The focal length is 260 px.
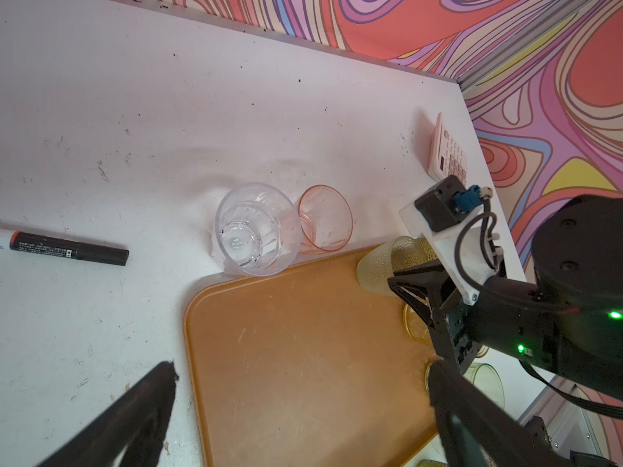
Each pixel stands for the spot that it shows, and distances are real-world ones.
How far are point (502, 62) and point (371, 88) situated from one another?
42.6 centimetres

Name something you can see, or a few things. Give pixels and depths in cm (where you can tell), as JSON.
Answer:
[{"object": "pale green dimpled glass", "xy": [374, 267]}, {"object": "clear glass", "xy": [253, 230]}, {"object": "marker", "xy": [46, 244], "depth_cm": 21.5}]

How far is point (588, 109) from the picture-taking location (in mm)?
571

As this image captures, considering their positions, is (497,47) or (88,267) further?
(497,47)

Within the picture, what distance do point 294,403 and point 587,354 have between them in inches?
10.25

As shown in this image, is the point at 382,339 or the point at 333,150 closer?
the point at 382,339

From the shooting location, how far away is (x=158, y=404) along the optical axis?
0.08 m

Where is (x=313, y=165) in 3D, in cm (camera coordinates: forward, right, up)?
(40.0, 0.3, 9.7)

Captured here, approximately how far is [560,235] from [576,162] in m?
0.65

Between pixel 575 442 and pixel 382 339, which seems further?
pixel 575 442

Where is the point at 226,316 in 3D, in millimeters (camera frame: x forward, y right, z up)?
(287, -95, -86)

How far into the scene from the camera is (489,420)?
2.71 inches

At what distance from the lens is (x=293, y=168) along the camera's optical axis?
380 millimetres

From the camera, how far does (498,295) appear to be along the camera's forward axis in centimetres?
21.0

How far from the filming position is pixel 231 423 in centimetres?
26.8

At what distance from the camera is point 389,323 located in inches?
15.87

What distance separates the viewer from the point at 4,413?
0.20 metres

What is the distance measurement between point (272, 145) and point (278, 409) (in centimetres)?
31.1
